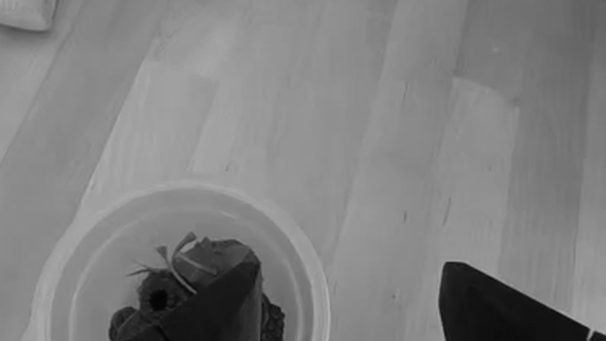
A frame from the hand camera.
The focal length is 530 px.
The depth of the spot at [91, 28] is 31.8 cm.
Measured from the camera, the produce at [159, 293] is 22.6 cm away.
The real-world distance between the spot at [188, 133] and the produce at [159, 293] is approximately 10.9 cm.
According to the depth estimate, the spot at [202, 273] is 22.5 cm from the camera.
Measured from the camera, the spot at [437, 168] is 32.4 cm away.
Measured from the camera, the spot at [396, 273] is 29.6 cm away.
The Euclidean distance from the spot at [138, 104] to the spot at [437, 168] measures 18.3 cm.
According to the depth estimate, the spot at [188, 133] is 30.4 cm from the camera.
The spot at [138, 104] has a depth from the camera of 30.5 cm.
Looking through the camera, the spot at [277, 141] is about 31.2 cm away.
